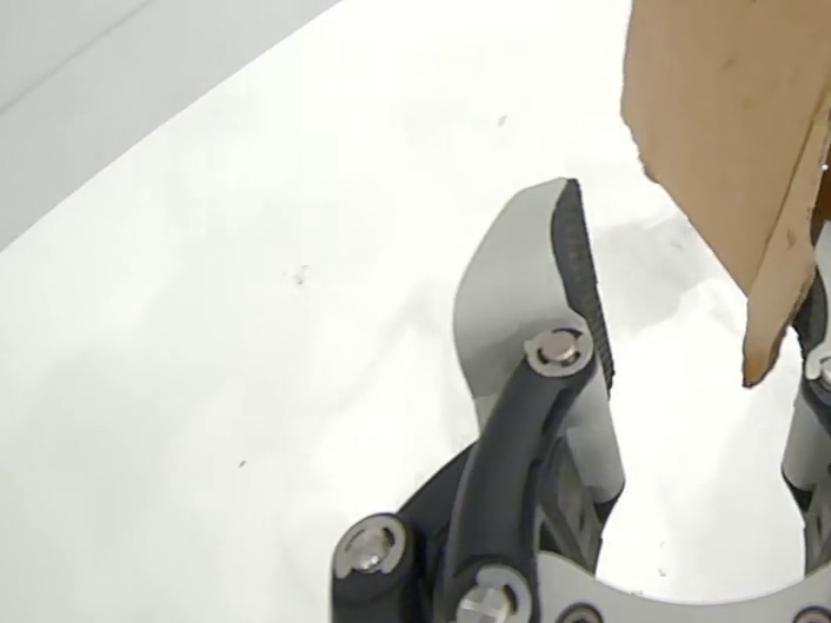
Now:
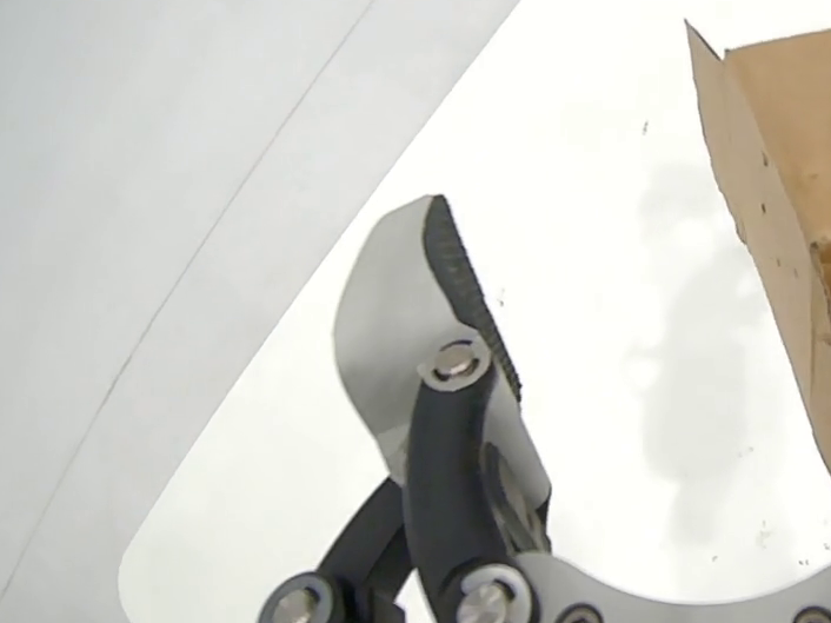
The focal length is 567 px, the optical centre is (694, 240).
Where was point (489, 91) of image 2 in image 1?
[329, 50]
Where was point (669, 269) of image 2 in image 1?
hidden
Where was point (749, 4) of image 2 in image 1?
[617, 32]
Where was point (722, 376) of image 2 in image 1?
hidden
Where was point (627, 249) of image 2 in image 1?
[469, 236]
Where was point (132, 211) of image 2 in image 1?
out of view
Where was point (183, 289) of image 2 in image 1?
out of view
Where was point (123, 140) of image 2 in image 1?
out of view
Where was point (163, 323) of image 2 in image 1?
out of view
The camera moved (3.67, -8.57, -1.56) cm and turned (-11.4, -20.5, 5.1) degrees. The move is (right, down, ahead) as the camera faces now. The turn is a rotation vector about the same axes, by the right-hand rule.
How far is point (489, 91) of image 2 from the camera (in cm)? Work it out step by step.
Match in image 1: (329, 50)
Lens distortion: too large to triangulate
Depth by eye ≈ 45.7 cm
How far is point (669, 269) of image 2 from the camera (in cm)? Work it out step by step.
Match in image 1: hidden, so can't triangulate
Depth by eye ≈ 44.0 cm
